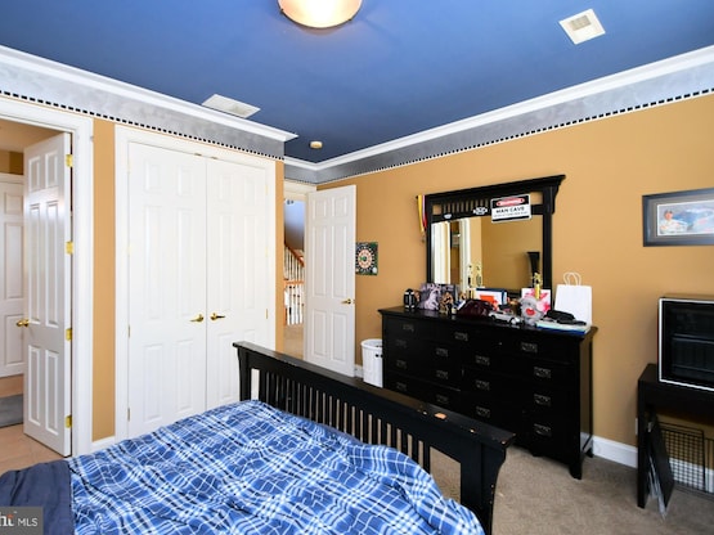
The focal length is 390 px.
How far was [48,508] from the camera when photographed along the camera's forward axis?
1166 mm

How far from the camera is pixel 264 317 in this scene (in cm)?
374

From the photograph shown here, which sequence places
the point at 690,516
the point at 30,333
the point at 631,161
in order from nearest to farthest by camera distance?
the point at 690,516, the point at 631,161, the point at 30,333

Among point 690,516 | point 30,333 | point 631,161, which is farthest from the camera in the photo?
point 30,333

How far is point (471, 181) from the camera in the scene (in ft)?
11.3

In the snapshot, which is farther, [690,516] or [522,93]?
[522,93]

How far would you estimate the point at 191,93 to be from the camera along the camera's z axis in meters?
2.92

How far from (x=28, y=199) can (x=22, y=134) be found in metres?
1.22

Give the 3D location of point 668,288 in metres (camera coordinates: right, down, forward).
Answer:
(2.00, 0.14, 2.42)

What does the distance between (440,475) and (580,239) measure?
75.9 inches

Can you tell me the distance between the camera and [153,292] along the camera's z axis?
3047 mm

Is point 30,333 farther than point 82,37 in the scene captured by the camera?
Yes

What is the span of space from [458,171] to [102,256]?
296 cm

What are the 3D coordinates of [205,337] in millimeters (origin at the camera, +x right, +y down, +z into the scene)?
(-1290, 598, 3328)

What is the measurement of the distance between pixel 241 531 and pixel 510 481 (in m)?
1.92

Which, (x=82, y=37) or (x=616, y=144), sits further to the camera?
(x=616, y=144)

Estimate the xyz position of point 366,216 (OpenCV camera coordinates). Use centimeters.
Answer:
(11, -59, 447)

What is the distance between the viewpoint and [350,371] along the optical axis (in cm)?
432

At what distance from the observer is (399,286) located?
13.5 feet

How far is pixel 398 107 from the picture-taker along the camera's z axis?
3.08 m

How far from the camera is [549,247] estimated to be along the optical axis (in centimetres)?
293

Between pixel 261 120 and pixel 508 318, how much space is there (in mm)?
2676

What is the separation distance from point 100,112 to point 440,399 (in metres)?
3.30
